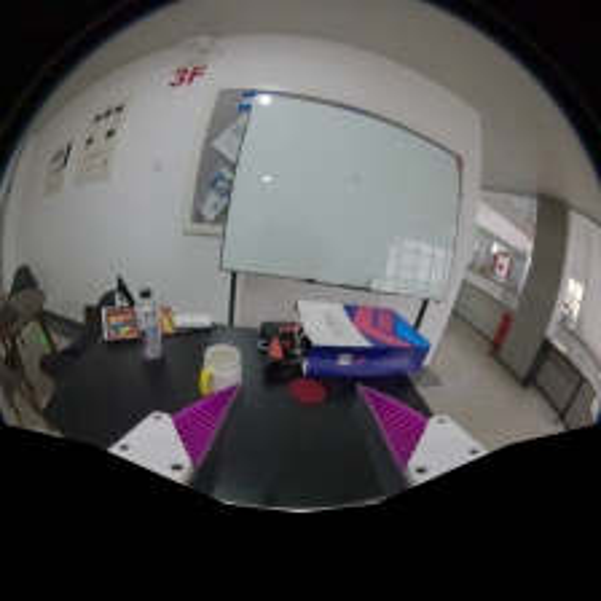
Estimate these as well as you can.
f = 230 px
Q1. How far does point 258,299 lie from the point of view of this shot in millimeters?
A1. 1527 mm

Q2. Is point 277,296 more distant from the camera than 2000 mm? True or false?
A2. false

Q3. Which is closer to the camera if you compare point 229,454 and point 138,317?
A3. point 229,454

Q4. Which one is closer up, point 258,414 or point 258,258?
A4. point 258,414

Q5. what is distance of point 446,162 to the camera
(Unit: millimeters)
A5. 970 mm

